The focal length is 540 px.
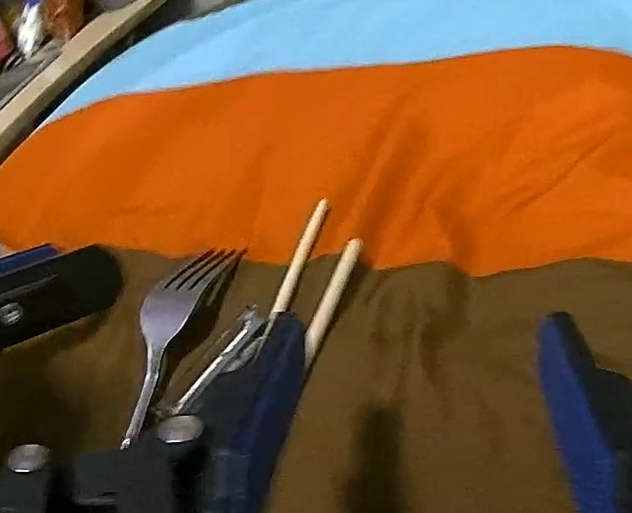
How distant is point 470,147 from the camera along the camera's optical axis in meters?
0.228

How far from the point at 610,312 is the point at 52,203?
1.071 ft

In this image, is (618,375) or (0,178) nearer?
(618,375)

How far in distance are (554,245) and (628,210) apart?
1.32 inches

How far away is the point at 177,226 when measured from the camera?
0.262 m

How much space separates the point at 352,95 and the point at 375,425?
7.56 inches

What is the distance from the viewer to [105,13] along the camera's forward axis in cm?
77.9

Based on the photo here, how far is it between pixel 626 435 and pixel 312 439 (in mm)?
101

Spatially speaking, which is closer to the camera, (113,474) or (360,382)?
(113,474)

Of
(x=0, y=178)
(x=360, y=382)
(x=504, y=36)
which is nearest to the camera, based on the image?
(x=360, y=382)

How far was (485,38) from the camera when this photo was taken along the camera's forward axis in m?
0.289

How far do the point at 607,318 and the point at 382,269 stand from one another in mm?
82

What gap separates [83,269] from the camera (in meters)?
0.144

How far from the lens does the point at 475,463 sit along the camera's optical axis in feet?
0.442

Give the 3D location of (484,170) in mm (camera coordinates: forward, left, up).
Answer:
(217, -71, 36)

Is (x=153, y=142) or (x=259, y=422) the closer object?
(x=259, y=422)

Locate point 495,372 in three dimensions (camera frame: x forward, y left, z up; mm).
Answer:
(152, -52, -36)

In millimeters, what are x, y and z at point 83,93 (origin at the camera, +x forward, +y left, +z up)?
(445, 218, 139)

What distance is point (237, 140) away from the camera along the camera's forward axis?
0.294 m

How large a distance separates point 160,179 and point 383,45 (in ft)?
0.523

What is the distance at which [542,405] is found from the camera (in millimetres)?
139

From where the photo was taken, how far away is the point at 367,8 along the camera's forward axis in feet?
1.171

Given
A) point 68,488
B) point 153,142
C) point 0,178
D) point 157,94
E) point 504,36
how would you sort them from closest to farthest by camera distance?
point 68,488, point 504,36, point 153,142, point 157,94, point 0,178
